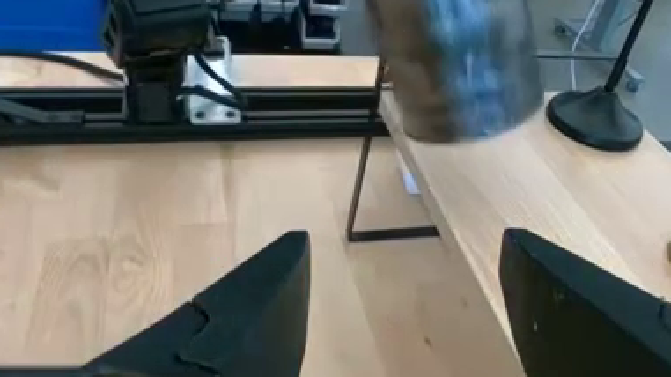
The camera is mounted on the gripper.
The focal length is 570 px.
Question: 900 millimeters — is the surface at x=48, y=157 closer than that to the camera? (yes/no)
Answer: Yes

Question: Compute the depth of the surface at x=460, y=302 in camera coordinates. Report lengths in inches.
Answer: About 18.2 inches

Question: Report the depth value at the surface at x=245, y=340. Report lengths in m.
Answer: About 0.066 meters

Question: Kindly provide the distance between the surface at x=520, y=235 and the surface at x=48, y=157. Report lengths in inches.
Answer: About 20.6 inches

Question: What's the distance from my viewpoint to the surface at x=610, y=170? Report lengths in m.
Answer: About 0.370 meters

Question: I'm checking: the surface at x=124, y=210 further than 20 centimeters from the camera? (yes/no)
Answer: Yes

